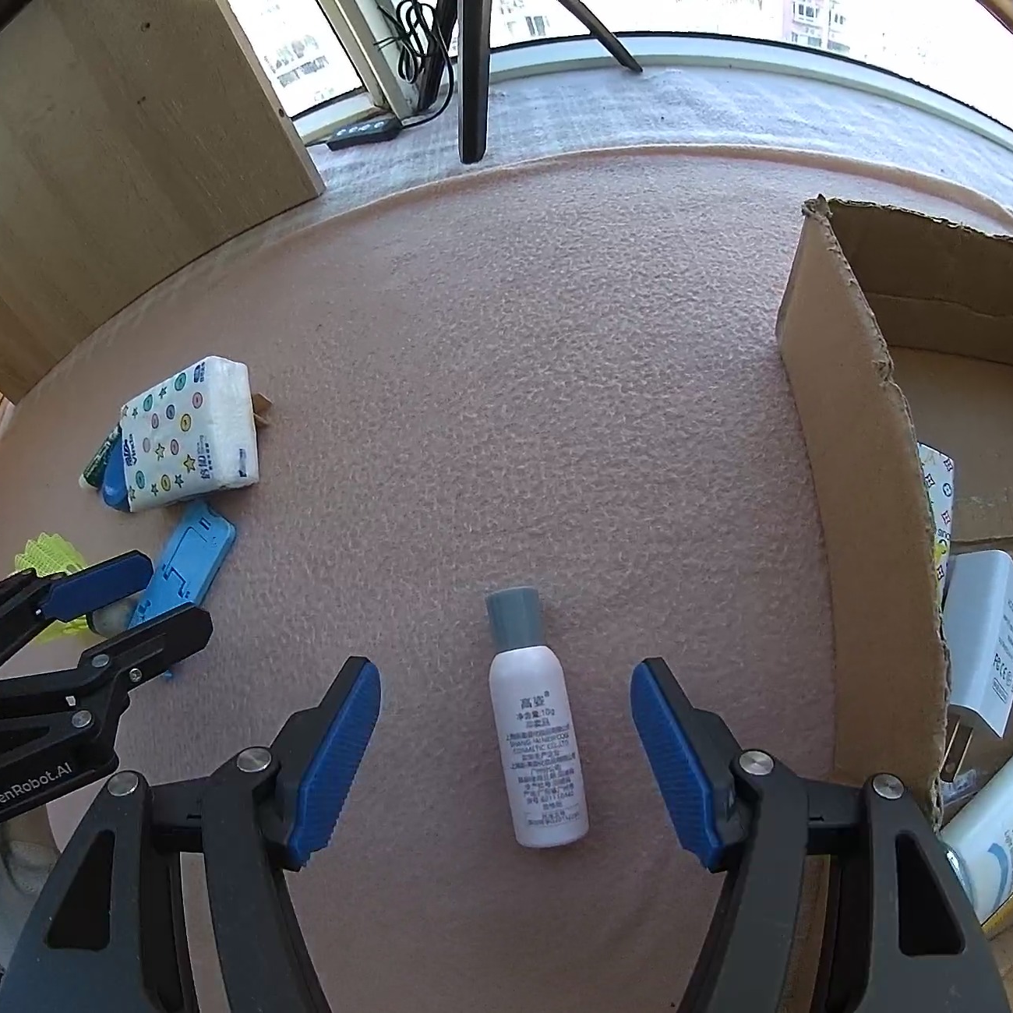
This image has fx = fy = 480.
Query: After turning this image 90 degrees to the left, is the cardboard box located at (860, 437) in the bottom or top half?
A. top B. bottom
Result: A. top
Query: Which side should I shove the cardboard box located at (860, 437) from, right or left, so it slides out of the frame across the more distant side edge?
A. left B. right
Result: B. right
